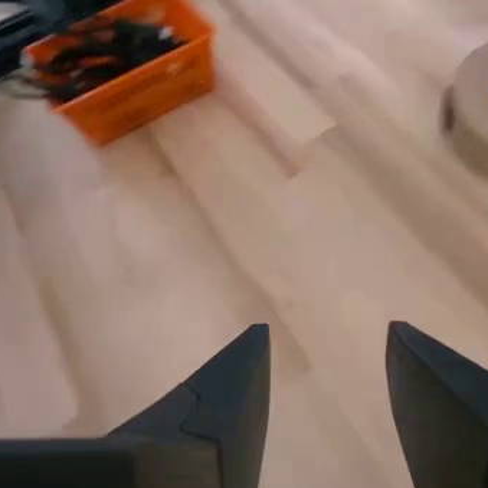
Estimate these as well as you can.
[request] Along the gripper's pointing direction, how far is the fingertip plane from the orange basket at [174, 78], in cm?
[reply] 34.0 cm
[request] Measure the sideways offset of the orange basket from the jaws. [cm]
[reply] 11.0 cm to the left
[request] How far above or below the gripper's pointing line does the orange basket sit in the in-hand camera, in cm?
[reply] 6.3 cm up
